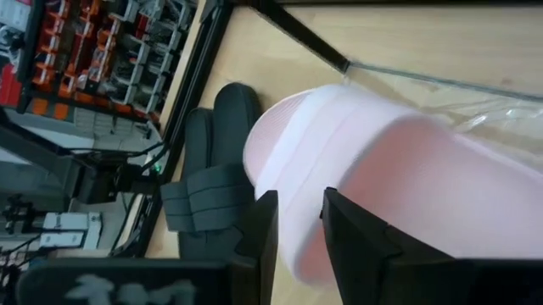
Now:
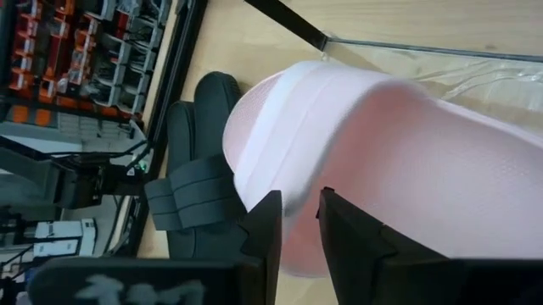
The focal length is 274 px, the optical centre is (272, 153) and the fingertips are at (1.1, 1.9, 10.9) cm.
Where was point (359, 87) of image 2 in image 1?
[383, 118]
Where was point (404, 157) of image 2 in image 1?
[419, 182]
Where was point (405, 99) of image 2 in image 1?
[425, 132]
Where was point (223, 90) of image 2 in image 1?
[243, 101]
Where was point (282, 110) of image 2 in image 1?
[306, 130]
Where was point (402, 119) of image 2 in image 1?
[420, 146]
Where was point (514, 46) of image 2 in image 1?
[529, 81]
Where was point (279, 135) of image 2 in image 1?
[303, 154]
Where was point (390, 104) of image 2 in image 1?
[410, 133]
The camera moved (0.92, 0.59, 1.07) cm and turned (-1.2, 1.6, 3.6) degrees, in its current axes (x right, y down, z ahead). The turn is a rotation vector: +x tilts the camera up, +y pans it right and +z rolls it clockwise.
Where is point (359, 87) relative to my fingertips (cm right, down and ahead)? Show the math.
In image 1: (383, 118)
Lens distortion: small
Without the rotation = (383, 118) rotated by (1.2, -1.6, -3.6) degrees = (372, 106)
Disparity in y = 106 - 87 = 19 px
Pixels from centre = 106 - 153 = -47 px
Depth = (focal length * move down - pixels from centre * move ahead) / disparity = (274 * 0.59 - (-47) * 1.07) / 19 = (161.66 - (-50.29)) / 19 = 211.95 / 19 = 11.2 cm
Right of the camera = (x - centre x) * depth / focal length = (359 - 272) * 11.2 / 274 = 3.6 cm
Down from the camera = (y - centre y) * depth / focal length = (87 - 153) * 11.2 / 274 = -2.7 cm
From the fingertips = (right, down, depth) - fingertips = (3.6, -2.7, 11.2) - (1.1, 1.9, 10.9) = (2.5, -4.6, 0.3) cm
Would the fingertips close on that exact spot? no
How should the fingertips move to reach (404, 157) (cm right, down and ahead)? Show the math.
In image 1: (419, 182)
Lens distortion: small
Without the rotation = (419, 182) rotated by (1.2, -1.6, -3.6) degrees = (410, 167)
Disparity in y = 167 - 157 = 10 px
Pixels from centre = 167 - 153 = 14 px
Depth = (focal length * move down - pixels from centre * move ahead) / disparity = (274 * 0.59 - 14 * 1.07) / 10 = (161.66 - 14.98) / 10 = 146.68 / 10 = 14.7 cm
Right of the camera = (x - centre x) * depth / focal length = (404 - 272) * 14.7 / 274 = 7.1 cm
Down from the camera = (y - centre y) * depth / focal length = (157 - 153) * 14.7 / 274 = 0.2 cm
From the fingertips = (right, down, depth) - fingertips = (7.1, 0.2, 14.7) - (1.1, 1.9, 10.9) = (6.0, -1.7, 3.8) cm
Would the fingertips close on that exact spot? no
